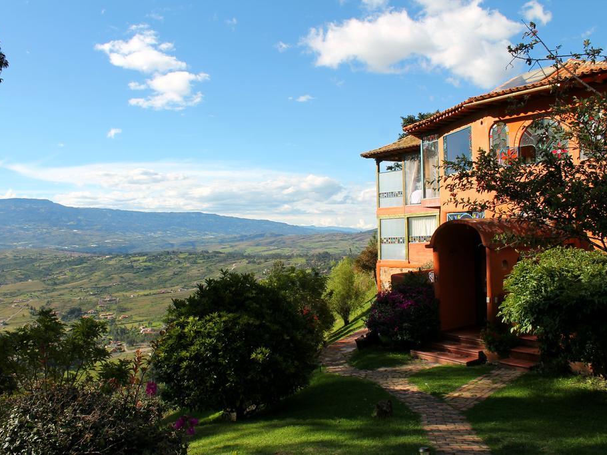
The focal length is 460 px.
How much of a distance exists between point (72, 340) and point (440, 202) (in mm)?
13410

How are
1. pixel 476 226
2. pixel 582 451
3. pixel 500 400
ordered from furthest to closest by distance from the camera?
pixel 476 226, pixel 500 400, pixel 582 451

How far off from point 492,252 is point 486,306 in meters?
2.92

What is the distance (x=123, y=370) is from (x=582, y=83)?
735 centimetres

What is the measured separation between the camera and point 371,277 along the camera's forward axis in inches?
1237

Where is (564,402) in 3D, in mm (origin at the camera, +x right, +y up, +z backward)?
(4502, -3011, -7957)

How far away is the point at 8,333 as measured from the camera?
25.9ft

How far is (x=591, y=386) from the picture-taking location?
838cm

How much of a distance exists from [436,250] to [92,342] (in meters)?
9.67

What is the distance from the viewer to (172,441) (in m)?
4.79

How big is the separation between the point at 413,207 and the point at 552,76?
1447cm

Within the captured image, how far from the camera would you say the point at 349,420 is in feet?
27.0

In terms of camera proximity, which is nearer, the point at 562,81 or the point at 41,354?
the point at 562,81

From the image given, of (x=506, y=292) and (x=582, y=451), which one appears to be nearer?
(x=582, y=451)

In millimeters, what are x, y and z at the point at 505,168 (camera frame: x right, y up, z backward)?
(2522, 741, -5751)

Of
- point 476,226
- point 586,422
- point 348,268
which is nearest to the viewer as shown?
point 586,422

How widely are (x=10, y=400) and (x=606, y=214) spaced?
743cm

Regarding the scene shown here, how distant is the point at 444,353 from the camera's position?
40.7ft

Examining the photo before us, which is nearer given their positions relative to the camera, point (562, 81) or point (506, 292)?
point (562, 81)

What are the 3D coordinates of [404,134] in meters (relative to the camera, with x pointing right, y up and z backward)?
(7.24, 6.72, -32.99)

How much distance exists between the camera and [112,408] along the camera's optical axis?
4.81m

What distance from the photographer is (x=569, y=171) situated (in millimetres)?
5631

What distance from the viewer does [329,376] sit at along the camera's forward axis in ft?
40.3
